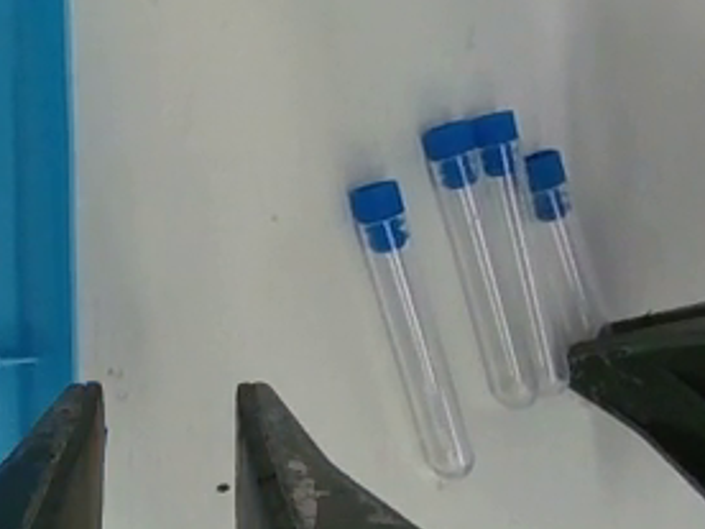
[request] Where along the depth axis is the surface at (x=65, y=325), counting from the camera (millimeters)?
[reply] approximately 211 mm
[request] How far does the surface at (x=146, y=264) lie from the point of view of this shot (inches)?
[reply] approximately 9.1 in
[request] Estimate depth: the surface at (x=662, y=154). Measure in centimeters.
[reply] approximately 34.1 cm
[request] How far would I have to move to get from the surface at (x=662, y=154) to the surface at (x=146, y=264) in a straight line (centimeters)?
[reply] approximately 18.6 cm
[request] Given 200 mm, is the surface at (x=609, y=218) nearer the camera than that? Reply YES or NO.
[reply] NO
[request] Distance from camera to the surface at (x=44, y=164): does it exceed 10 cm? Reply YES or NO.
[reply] YES
